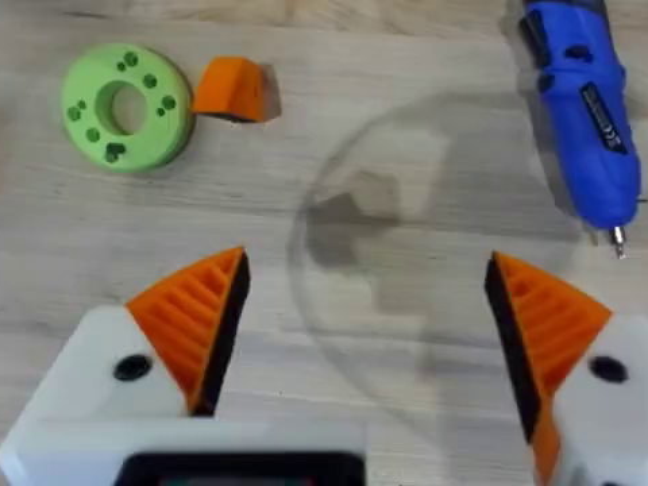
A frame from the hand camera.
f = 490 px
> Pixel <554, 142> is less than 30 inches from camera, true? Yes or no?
Yes.
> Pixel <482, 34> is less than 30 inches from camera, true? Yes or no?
Yes.
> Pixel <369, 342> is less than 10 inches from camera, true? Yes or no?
No.
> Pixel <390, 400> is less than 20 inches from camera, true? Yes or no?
Yes.
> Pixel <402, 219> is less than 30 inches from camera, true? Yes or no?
Yes.
